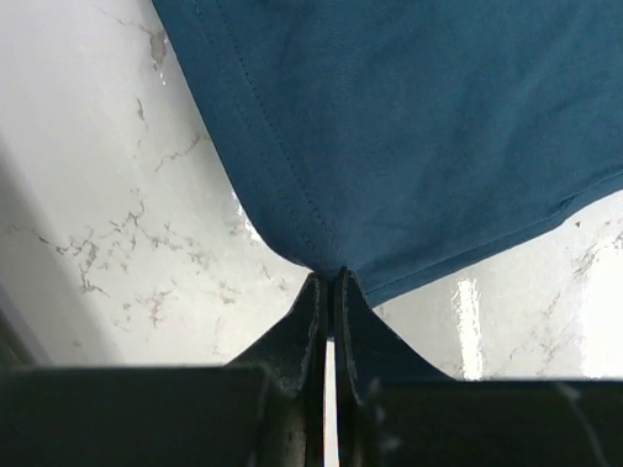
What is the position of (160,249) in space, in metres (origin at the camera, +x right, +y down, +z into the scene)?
(-0.059, 0.006, 0.192)

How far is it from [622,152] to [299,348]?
0.567 feet

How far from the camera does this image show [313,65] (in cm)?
15.9

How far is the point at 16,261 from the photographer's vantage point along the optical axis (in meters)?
0.188

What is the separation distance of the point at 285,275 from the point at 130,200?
68 mm

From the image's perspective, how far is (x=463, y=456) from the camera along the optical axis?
0.098 ft

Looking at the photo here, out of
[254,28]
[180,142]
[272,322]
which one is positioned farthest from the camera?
[272,322]

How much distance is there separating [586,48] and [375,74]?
8.2cm

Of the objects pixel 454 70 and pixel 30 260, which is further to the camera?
pixel 30 260

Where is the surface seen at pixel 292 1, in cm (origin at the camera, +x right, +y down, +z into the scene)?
(-0.6, -7.2, 14.9)

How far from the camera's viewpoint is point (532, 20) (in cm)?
16.3

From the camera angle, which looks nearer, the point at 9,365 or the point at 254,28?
the point at 254,28

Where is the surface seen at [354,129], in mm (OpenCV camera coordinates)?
(15, -36, 169)

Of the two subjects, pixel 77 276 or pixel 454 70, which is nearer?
pixel 454 70

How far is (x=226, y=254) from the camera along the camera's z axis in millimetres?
197

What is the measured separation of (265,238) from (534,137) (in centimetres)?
11.0

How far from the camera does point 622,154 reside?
0.189m

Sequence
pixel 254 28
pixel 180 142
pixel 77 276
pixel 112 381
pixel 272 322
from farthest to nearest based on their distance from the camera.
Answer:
pixel 272 322, pixel 77 276, pixel 180 142, pixel 254 28, pixel 112 381

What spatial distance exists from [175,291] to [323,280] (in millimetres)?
93

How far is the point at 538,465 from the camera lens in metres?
0.029

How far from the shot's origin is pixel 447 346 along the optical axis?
9.24 inches

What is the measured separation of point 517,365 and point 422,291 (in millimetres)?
78

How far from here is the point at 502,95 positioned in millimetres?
171
